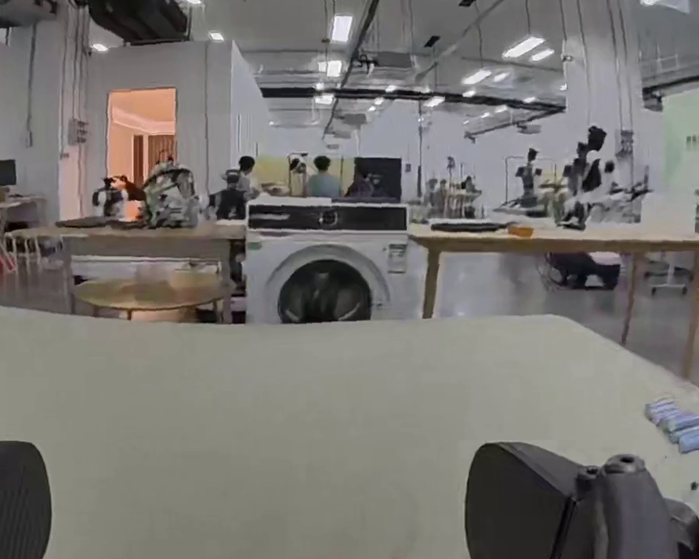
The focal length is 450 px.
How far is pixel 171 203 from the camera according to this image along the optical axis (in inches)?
67.03

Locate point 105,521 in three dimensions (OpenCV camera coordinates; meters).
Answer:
(-0.253, 0.278, 0.397)

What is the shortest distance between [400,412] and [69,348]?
2.299ft

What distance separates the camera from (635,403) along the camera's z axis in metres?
0.707

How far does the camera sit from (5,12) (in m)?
3.914

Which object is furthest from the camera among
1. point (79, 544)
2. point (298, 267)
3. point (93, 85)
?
point (93, 85)

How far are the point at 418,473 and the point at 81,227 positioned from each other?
1730 millimetres

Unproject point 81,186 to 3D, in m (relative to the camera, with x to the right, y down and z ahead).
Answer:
(-4.013, -1.368, 5.756)

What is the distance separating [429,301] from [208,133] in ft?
17.631

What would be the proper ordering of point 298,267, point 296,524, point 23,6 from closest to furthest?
point 296,524 < point 298,267 < point 23,6

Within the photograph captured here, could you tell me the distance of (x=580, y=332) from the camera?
1091 mm

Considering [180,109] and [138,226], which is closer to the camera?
[138,226]

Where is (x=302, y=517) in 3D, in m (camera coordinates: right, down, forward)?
(-0.043, 0.270, 0.462)

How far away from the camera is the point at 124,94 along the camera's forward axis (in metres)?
5.872

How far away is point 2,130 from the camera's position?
4.576m

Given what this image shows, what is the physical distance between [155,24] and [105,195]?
10.690 feet

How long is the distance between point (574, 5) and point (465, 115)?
2.950 metres

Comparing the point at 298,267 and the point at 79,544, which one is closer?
the point at 79,544

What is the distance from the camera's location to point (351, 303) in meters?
1.698

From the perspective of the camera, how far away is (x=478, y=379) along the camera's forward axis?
834mm

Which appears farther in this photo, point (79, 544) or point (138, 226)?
point (138, 226)

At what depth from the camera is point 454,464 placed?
572 mm

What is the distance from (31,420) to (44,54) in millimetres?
6652
